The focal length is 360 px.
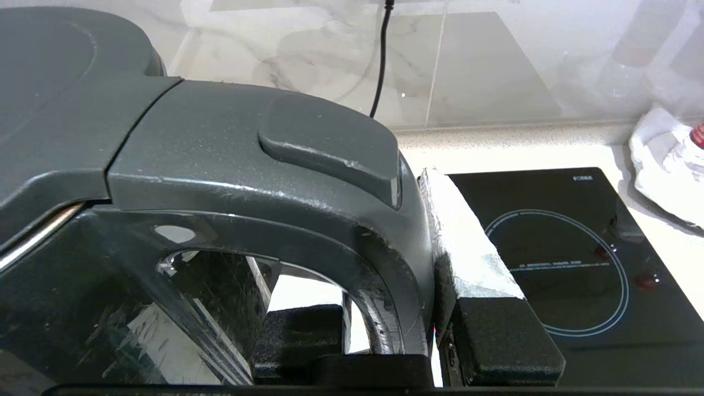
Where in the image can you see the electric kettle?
(164, 164)

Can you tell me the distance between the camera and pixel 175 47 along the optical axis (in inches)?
18.29

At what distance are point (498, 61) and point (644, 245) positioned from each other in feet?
1.107

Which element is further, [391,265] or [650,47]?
[650,47]

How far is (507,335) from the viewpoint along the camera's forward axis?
71 millimetres

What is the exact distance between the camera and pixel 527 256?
1.645ft

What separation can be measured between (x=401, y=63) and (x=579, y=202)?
0.354 meters

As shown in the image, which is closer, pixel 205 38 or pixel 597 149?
pixel 205 38

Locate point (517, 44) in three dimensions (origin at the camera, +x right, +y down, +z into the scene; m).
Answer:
(0.231, -0.227, 0.500)

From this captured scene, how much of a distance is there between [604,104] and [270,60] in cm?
54.4

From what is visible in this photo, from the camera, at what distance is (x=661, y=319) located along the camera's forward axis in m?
0.439

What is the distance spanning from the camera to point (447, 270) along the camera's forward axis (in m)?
0.088

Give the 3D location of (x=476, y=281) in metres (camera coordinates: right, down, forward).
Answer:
(0.029, 0.018, 0.083)

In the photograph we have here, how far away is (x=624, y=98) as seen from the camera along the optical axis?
1.908 feet

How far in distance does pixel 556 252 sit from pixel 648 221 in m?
0.166

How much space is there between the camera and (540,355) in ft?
0.223

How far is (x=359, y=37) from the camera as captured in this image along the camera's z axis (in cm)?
47.7

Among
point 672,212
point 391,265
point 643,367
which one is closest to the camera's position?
point 391,265
